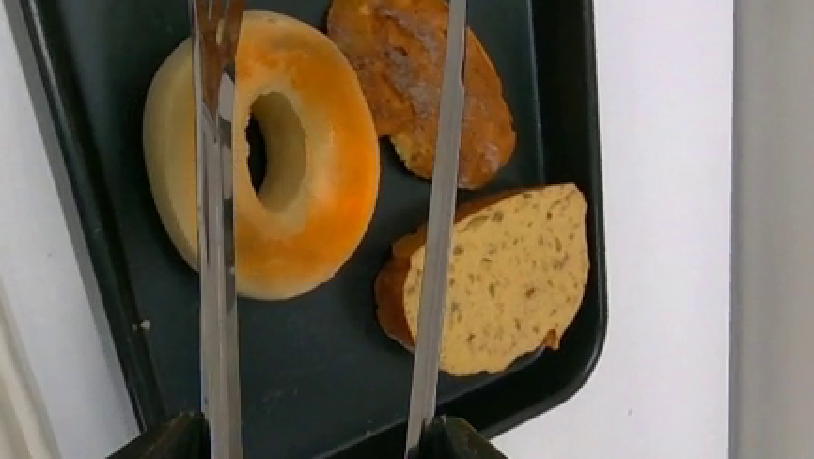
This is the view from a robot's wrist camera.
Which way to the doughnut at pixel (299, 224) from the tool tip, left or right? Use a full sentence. Relative to the end effector, the doughnut at pixel (299, 224) falls on the left.
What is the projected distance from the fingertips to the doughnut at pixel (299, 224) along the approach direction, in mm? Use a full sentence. Only counting the approach direction, the doughnut at pixel (299, 224) is forward of the fingertip plane by 113 mm.
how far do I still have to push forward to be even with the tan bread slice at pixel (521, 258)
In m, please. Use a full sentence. In the gripper's forward direction, the gap from the tips to the tan bread slice at pixel (521, 258) measures 0.162 m.
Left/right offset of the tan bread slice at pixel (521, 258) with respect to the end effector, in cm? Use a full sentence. Centering the tool tip on the tan bread slice at pixel (521, 258) calls for a sideways translation of 8.5 cm to the right.
